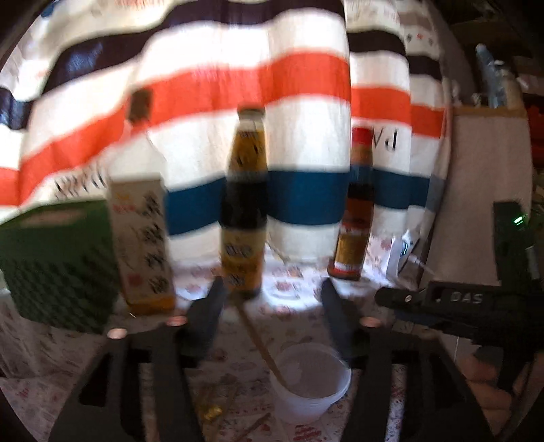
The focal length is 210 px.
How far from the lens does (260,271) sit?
0.887ft

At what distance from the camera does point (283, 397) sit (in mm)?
175

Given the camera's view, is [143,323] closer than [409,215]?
Yes

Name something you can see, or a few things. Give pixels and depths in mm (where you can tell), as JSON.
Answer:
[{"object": "white carton bottle", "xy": [142, 237], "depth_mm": 185}, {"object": "red-capped bottle", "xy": [354, 210], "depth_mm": 308}, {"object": "green box", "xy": [57, 258]}, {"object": "dark sauce bottle", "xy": [243, 210], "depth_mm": 237}, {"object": "striped cloth", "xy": [210, 85], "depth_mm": 198}, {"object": "wooden chopstick", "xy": [258, 339], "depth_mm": 243}]

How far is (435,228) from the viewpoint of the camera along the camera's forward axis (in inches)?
12.24

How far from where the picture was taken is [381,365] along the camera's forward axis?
5.7 cm

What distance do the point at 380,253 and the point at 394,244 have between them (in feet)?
0.147

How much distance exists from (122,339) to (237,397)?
0.921ft

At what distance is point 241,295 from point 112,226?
18.0cm

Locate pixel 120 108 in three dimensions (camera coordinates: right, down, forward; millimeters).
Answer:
(-189, -149, 180)

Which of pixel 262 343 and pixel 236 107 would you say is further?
pixel 262 343

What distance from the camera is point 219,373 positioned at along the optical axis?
245 mm

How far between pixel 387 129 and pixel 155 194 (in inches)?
13.14

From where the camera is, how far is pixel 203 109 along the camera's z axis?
0.206 meters

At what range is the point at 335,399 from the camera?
0.550 feet

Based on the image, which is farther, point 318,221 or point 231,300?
point 231,300

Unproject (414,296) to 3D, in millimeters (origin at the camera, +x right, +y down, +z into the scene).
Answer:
(117, 56, 133)

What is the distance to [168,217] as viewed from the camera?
237 mm
